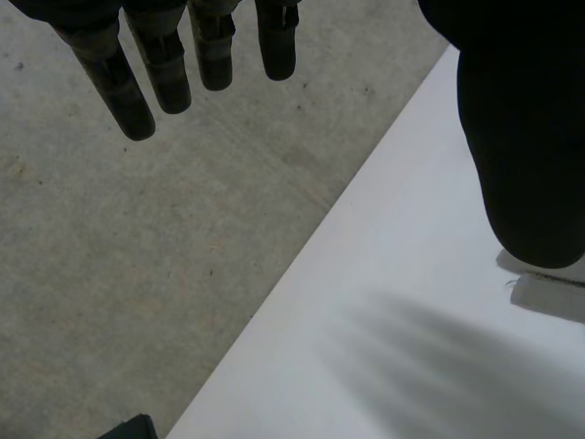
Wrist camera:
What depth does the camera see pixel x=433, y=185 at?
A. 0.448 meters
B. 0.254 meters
A
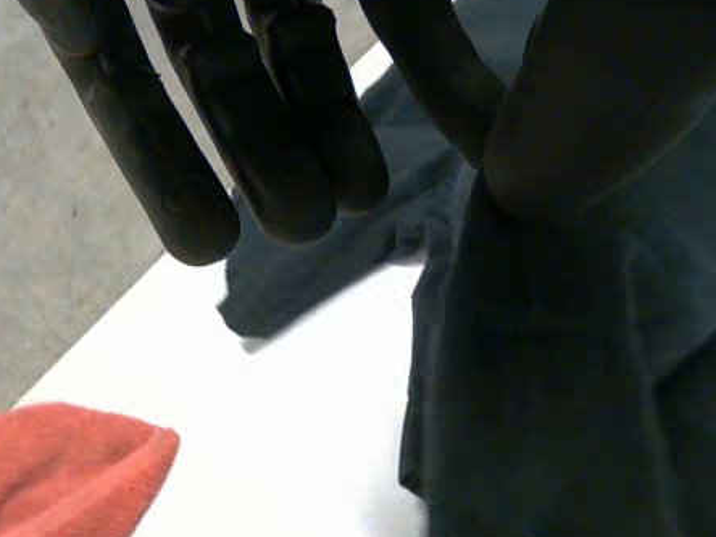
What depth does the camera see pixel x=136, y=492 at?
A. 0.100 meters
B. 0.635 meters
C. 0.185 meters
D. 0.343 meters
D
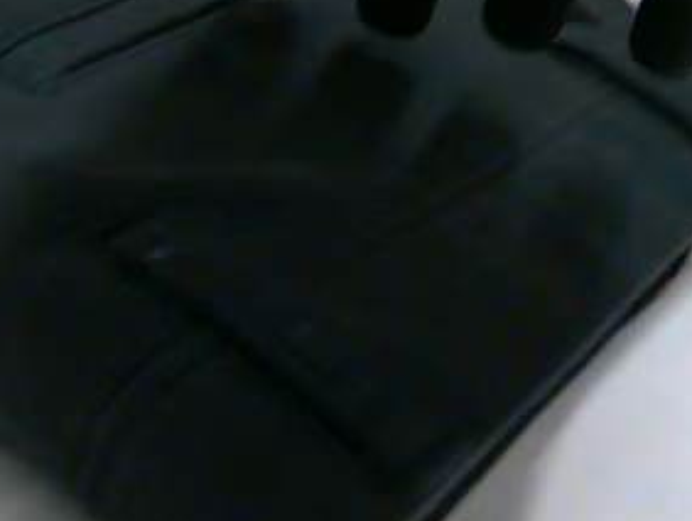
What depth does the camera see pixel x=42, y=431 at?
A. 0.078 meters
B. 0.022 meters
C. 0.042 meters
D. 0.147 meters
D
